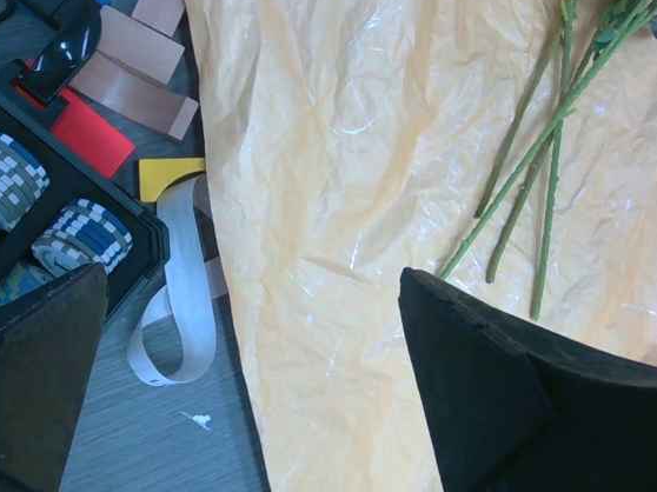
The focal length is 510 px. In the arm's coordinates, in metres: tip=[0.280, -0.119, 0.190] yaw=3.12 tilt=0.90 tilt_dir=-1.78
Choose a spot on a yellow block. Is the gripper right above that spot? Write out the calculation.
Yellow block: pixel (161, 171)
Going straight down, the gripper lands at: (194, 242)
Gap right in the picture ≈ -0.019 m
Gap up in the picture ≈ 0.042 m
Picture right, in the arm's axes = (cos(yaw), sin(yaw)) = (cos(3.12), sin(3.12)) = (-1.000, 0.022)
Picture up, in the arm's axes = (-sin(yaw), cos(yaw)) = (-0.022, -1.000)
Move = gap right × picture right + gap up × picture up = -0.019 × (-1.000, 0.022) + 0.042 × (-0.022, -1.000) = (0.018, -0.042) m
New position = tip + move = (0.280, -0.119) + (0.018, -0.042) = (0.298, -0.161) m
Length of the move = √(0.018² + (-0.042)²) = 0.046 m
Lined up (within 0.02 m)? 0.046 ≥ 0.02, so no
